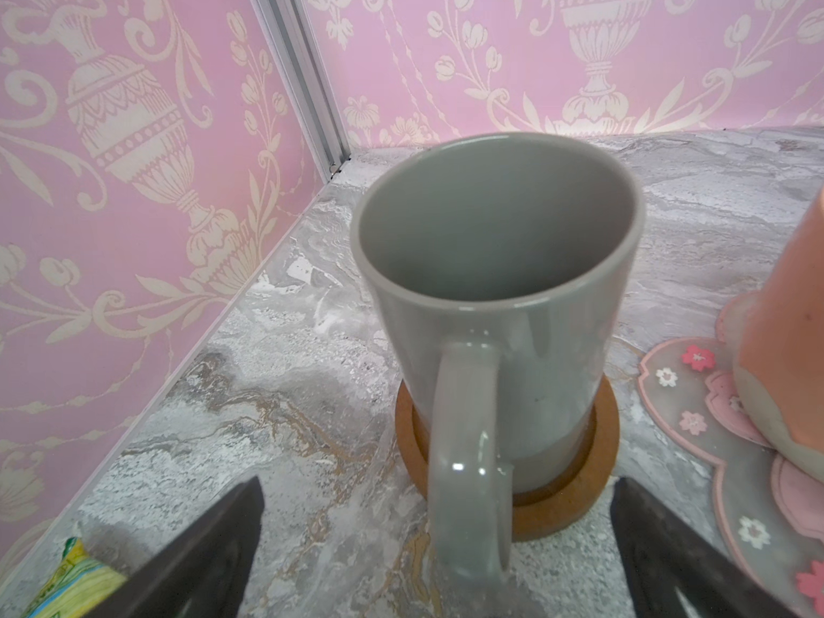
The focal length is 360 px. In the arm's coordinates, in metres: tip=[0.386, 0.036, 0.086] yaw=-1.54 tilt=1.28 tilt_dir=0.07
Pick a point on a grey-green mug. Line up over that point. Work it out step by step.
Grey-green mug: pixel (499, 310)
Going straight down, the gripper lands at: (436, 496)
Gap right in the image: about 0.020 m
Gap up in the image: about 0.018 m
Image right, in the arm's axes = (cos(yaw), sin(yaw)) = (cos(-1.54), sin(-1.54)) = (0.031, -1.000)
Image up, in the arm's axes = (-sin(yaw), cos(yaw)) = (1.000, 0.031)
Move = gap right * image right + gap up * image up = 0.020 * (0.031, -1.000) + 0.018 * (1.000, 0.031) = (0.019, -0.019) m
Goal = tip + move = (0.386, 0.036) + (0.019, -0.019) = (0.405, 0.017) m
Length of the move = sqrt(0.019^2 + (-0.019)^2) = 0.027 m
Already lined up (within 0.02 m)? 0.027 >= 0.02, so no
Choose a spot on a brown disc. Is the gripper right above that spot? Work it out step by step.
Brown disc: pixel (593, 477)
Going straight down, the gripper lands at: (436, 496)
Gap right in the image: about 0.058 m
Gap up in the image: about 0.025 m
Image right, in the arm's axes = (cos(yaw), sin(yaw)) = (cos(-1.54), sin(-1.54)) = (0.031, -1.000)
Image up, in the arm's axes = (-sin(yaw), cos(yaw)) = (1.000, 0.031)
Move = gap right * image right + gap up * image up = 0.058 * (0.031, -1.000) + 0.025 * (1.000, 0.031) = (0.027, -0.057) m
Goal = tip + move = (0.386, 0.036) + (0.027, -0.057) = (0.413, -0.021) m
Length of the move = sqrt(0.027^2 + (-0.057)^2) = 0.063 m
Lined up (within 0.02 m)? 0.063 >= 0.02, so no
